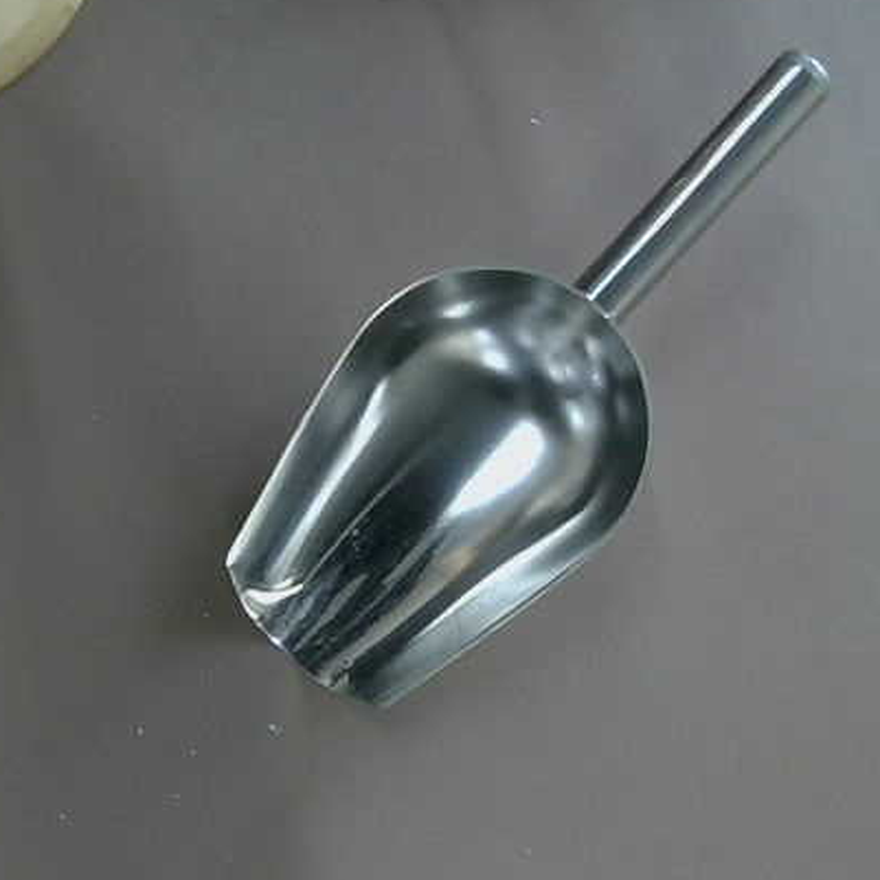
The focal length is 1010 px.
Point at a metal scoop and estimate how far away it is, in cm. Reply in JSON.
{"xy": [446, 486], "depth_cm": 31.4}
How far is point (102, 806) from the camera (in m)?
0.333
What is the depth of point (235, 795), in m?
0.332
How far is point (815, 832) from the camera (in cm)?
32.5
